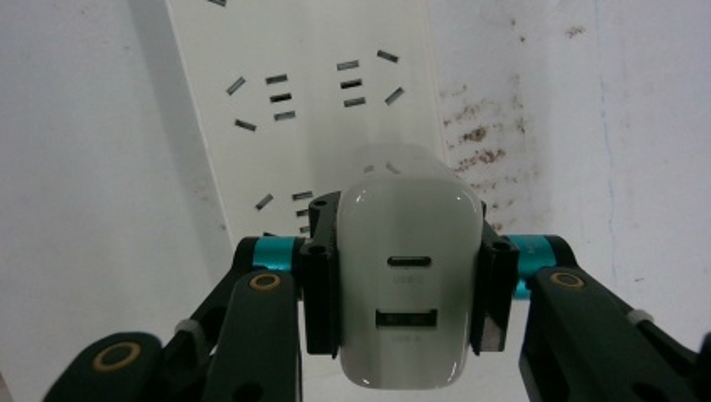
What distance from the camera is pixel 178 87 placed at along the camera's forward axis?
6.02 inches

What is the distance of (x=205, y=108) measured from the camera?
128 mm

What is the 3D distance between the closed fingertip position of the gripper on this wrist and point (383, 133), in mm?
37

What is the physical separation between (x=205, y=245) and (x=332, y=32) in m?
0.107

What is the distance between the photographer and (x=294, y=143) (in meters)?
0.132

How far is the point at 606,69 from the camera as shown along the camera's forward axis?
16.0 centimetres

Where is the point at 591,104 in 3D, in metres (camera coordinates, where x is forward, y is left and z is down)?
(0.162, -0.106, -0.043)

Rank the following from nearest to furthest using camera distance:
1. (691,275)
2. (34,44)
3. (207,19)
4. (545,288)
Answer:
(545,288)
(207,19)
(34,44)
(691,275)

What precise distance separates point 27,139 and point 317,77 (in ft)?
0.428

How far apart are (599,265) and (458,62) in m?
0.120

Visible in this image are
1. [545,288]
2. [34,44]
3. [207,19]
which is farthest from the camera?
[34,44]

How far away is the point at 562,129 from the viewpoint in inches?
6.44

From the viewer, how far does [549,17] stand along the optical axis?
15.4 centimetres

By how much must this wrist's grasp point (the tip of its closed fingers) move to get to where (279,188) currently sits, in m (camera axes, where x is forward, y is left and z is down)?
(0.022, 0.037, -0.011)

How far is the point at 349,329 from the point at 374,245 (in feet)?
0.073

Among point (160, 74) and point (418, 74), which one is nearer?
point (418, 74)

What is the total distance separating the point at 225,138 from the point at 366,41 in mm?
60

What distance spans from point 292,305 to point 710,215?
0.700ft

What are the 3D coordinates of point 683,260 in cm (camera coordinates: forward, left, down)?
(17.9, -16.2, 3.0)

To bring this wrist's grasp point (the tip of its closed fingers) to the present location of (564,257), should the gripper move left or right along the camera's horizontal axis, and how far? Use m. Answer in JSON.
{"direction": "right", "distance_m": 0.040}

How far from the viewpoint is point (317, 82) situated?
12.8 cm

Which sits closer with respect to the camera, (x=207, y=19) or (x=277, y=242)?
(x=277, y=242)

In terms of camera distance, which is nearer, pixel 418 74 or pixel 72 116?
pixel 418 74

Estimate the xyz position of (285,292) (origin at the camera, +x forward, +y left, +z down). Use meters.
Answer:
(0.068, 0.013, 0.017)

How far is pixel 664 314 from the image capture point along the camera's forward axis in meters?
0.184

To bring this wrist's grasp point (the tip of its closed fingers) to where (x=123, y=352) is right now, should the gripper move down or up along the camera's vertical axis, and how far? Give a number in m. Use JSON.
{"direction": "down", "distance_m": 0.017}

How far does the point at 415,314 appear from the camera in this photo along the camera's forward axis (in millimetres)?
82
